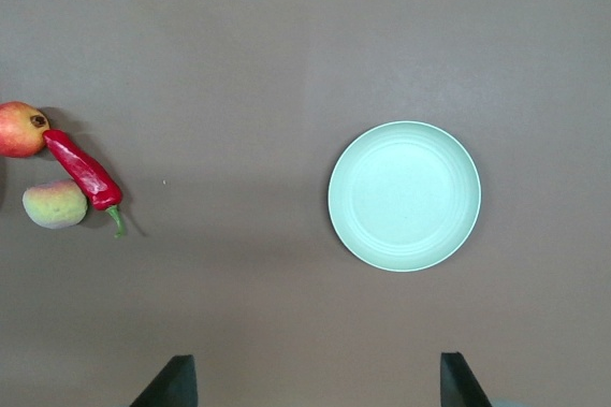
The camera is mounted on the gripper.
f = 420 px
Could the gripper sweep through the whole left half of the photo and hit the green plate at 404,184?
no
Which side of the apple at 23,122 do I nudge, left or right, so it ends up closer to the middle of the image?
left
